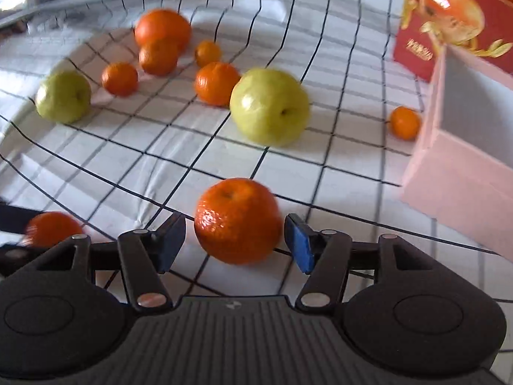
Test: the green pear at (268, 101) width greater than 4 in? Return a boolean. False
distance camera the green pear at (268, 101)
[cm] 19 cm.
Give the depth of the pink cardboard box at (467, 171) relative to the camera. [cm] 12 cm.
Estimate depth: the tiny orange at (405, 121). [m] 0.21 m.
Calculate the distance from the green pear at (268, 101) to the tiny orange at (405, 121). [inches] 5 in.
